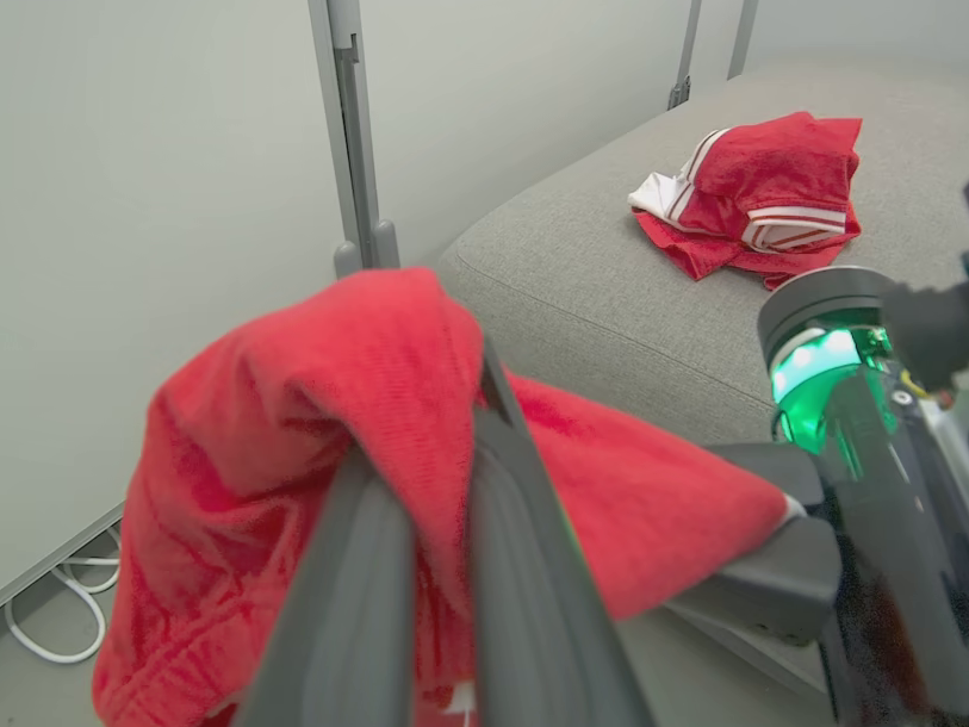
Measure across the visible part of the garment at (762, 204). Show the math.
Actual size: about 16.3 cm
Opposite edges: (645, 231), (848, 186)
Apparent size = sqrt((848 - 645)^2 + (231 - 186)^2) = 208 px
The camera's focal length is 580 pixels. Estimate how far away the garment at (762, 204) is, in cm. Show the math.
Distance from the camera = focal length * actual size / apparent size = 580 * 16.3 / 208 = 45.5 cm
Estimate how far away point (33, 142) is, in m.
0.480
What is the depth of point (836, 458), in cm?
12.8
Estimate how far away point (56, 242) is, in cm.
52.1
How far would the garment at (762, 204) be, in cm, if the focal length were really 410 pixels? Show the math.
Distance from the camera = focal length * actual size / apparent size = 410 * 16.3 / 208 = 32.1 cm
